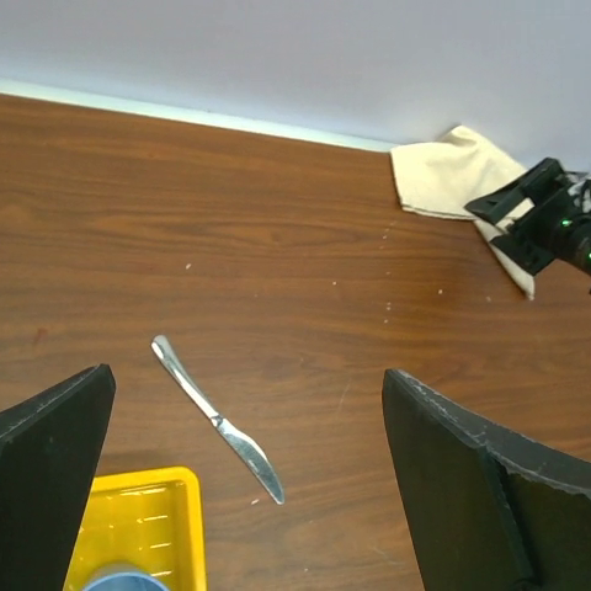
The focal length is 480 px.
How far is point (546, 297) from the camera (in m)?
0.751
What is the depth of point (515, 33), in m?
0.588
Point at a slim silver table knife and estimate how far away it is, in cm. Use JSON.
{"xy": [246, 448], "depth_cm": 52.3}
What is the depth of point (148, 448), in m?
0.490
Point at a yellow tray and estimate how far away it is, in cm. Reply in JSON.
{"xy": [143, 516], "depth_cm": 46.7}
